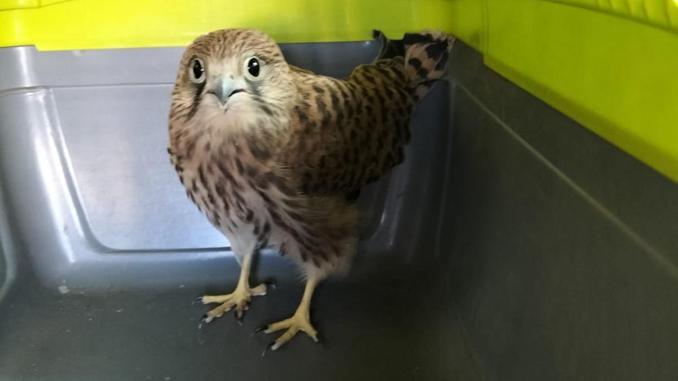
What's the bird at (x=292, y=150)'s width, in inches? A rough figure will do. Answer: 4 inches.
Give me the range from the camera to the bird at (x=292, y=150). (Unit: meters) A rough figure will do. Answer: 0.47 meters.
